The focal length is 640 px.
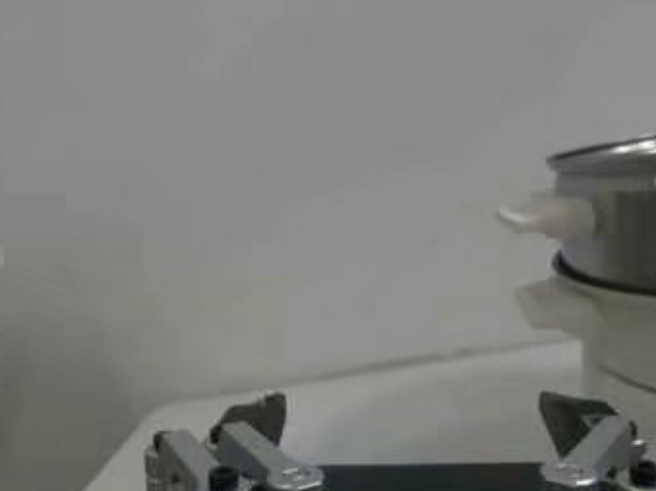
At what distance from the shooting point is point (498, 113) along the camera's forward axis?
26.28 inches

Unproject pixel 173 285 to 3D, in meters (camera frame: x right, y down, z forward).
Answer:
(-0.171, 0.044, 0.725)

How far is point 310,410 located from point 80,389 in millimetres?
291

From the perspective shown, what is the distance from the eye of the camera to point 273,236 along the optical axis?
0.708m

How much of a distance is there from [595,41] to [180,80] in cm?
43.9

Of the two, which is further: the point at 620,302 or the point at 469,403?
the point at 469,403

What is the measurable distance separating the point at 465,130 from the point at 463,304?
7.53 inches

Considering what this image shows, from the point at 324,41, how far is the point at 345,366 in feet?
1.166

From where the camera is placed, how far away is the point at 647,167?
1.010 ft

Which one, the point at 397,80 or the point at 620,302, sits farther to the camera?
the point at 397,80

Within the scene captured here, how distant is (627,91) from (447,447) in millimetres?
422

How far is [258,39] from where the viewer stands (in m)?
0.678

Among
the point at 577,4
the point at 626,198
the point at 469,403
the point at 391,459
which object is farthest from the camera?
the point at 577,4

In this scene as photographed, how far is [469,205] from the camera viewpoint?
686 mm

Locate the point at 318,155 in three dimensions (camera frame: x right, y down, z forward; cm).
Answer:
(-0.9, -9.7, 69.1)

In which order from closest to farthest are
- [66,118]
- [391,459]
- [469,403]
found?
[391,459] < [469,403] < [66,118]

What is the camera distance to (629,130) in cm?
65.7

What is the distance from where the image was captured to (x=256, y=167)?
698 mm

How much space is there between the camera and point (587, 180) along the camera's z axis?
13.79 inches

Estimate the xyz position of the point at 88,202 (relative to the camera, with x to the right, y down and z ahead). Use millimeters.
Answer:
(-260, -47, 719)

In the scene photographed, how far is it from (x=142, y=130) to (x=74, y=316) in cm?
22.3

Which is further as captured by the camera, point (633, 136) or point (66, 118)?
point (66, 118)

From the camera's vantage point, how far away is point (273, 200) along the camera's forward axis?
702 mm
